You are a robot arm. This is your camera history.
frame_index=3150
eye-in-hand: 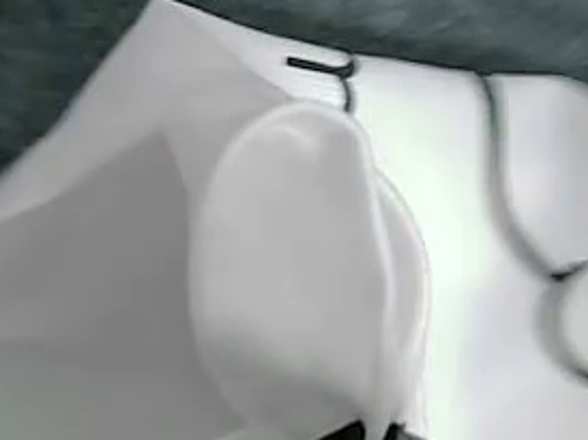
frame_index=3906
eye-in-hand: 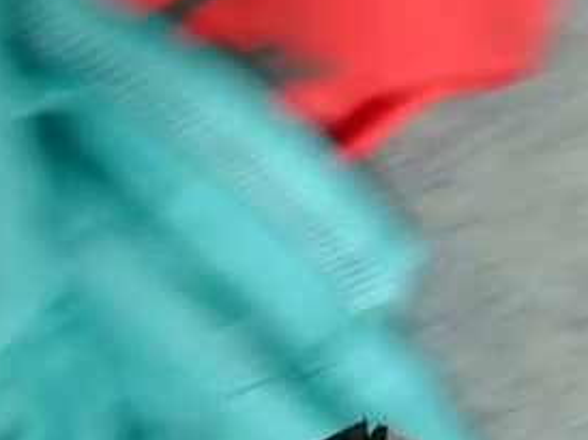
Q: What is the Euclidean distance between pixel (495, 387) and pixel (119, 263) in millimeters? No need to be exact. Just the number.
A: 98
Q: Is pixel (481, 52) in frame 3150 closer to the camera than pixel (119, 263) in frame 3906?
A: yes
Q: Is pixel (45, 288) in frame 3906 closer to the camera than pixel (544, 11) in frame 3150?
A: no
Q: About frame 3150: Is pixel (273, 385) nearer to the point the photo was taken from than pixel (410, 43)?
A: yes
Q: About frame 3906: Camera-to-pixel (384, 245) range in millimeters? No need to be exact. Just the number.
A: 230
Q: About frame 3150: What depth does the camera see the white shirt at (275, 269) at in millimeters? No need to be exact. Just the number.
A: 156
